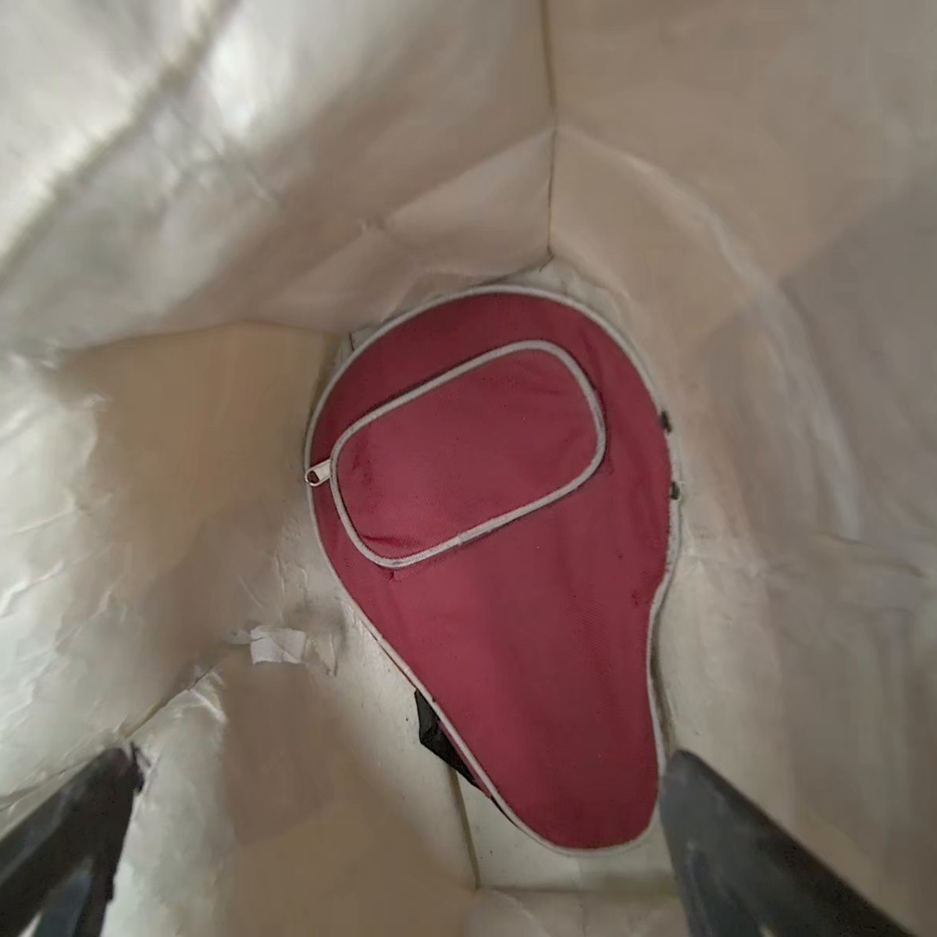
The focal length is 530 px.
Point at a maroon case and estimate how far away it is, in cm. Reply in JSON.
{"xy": [496, 567], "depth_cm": 28.0}
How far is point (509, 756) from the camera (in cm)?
27.9
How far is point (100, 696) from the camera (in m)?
0.19
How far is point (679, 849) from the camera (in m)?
0.09
